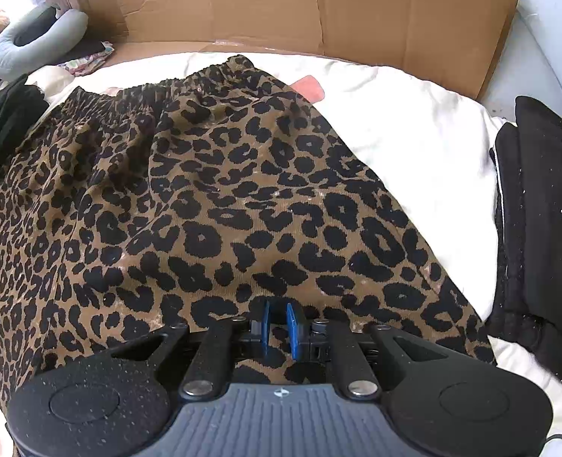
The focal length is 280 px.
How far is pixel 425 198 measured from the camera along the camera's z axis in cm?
21.0

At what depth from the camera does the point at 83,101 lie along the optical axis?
0.936ft

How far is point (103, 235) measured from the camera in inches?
7.86

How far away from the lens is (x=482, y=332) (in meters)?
0.145

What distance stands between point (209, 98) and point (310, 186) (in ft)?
0.490

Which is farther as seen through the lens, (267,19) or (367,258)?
(267,19)

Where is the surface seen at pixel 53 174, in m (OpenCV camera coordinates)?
(-0.255, -0.064, 0.231)

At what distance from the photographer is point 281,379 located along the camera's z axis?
14.9 centimetres

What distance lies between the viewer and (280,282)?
175mm

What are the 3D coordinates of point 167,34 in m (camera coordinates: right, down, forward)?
(-0.241, -0.418, 0.452)

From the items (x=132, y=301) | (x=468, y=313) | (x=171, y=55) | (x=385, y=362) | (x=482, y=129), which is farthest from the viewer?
(x=171, y=55)

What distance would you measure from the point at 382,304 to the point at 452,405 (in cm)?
12.9

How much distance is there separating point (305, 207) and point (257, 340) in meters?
0.117

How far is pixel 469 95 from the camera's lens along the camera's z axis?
10.50 inches

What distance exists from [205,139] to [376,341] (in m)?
0.222

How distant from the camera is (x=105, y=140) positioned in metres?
0.247

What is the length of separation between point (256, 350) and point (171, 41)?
24.10 inches

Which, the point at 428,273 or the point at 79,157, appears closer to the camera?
the point at 428,273

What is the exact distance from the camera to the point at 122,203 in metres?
0.221

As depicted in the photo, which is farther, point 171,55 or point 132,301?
point 171,55

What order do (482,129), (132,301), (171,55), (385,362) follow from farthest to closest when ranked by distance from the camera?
1. (171,55)
2. (482,129)
3. (132,301)
4. (385,362)

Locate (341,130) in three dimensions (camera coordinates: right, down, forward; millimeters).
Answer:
(58, -95, 254)

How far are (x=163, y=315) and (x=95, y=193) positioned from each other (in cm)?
13.4
